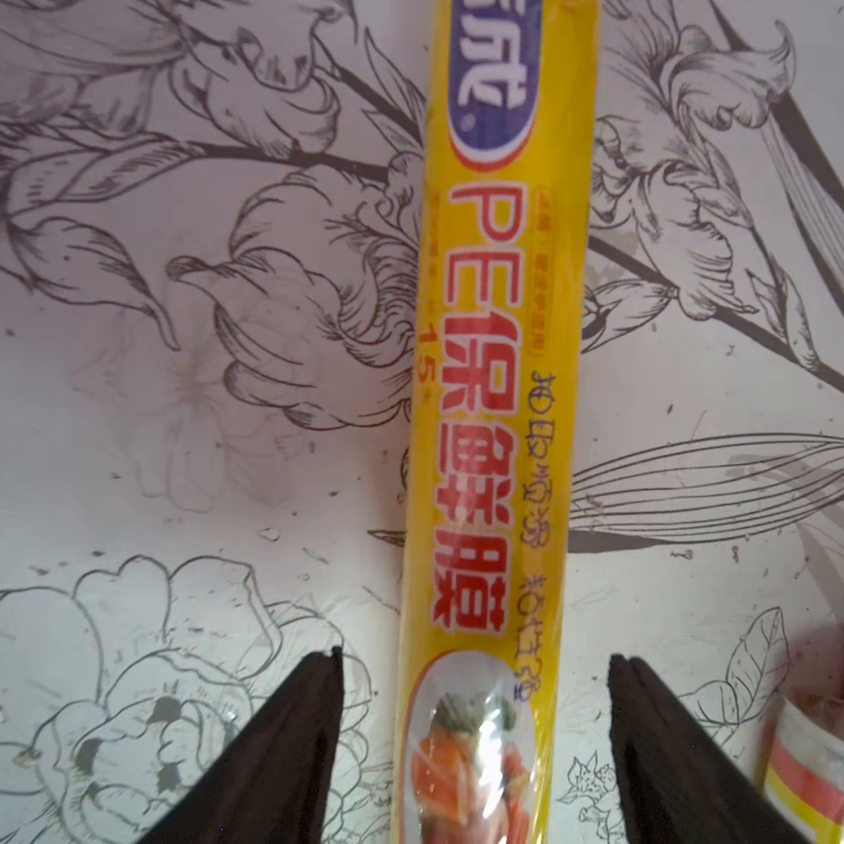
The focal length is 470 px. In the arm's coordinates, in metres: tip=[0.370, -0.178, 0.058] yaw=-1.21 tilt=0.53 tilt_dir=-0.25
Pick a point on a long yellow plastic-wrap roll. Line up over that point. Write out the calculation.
Long yellow plastic-wrap roll: at (516, 50)
Spot straight below the gripper: (477, 681)
Error right in the picture: about 0.007 m
Error up in the picture: about 0.115 m
Picture right, in the arm's axes = (cos(yaw), sin(yaw)) = (cos(-1.21), sin(-1.21)) = (0.353, -0.936)
Picture up, in the arm's axes = (-sin(yaw), cos(yaw)) = (0.936, 0.353)
Move = error right * picture right + error up * picture up = 0.007 * (0.353, -0.936) + 0.115 * (0.936, 0.353) = (0.110, 0.034) m
Target = tip + move = (0.370, -0.178) + (0.110, 0.034) = (0.480, -0.144) m
Distance to move = sqrt(0.110^2 + 0.034^2) = 0.115 m
Lined up before the move (within 0.02 m)? 0.115 >= 0.02, so no
